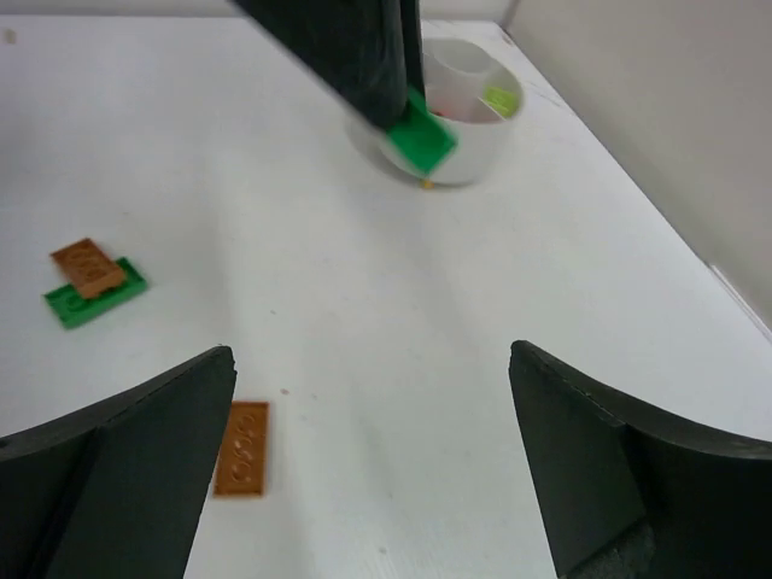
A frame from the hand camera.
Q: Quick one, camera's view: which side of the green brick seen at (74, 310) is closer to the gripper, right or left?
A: right
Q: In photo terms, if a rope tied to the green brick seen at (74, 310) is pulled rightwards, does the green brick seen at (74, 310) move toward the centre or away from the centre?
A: toward the centre
